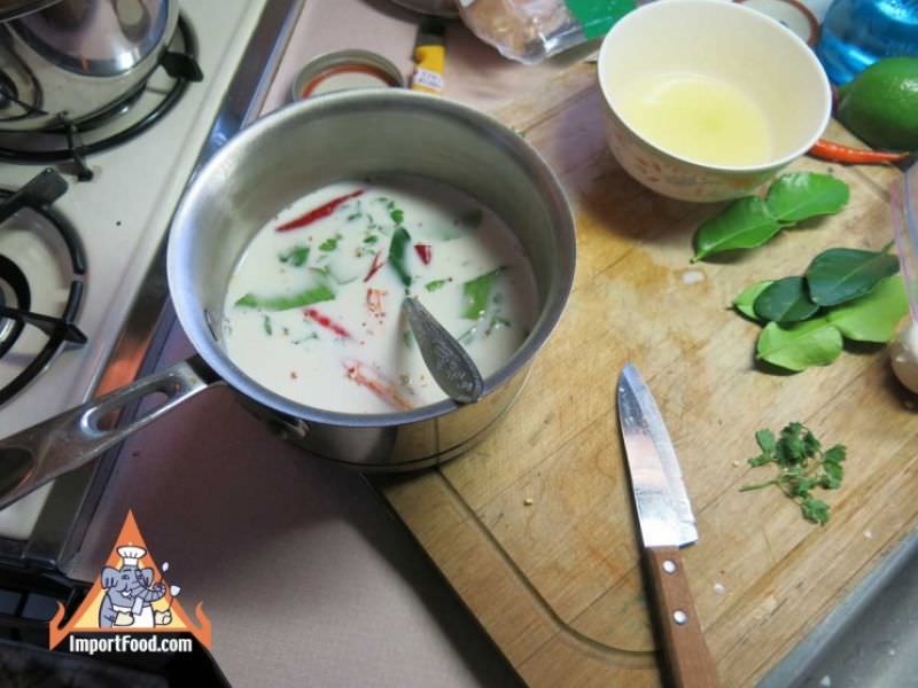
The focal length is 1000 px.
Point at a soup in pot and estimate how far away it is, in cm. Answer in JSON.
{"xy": [363, 289], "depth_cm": 54.7}
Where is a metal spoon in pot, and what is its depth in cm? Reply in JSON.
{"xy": [444, 356], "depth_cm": 47.8}
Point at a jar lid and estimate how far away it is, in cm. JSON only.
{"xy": [345, 73], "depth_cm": 65.2}
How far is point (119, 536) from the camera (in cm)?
51.7
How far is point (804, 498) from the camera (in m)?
0.524
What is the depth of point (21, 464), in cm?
40.9
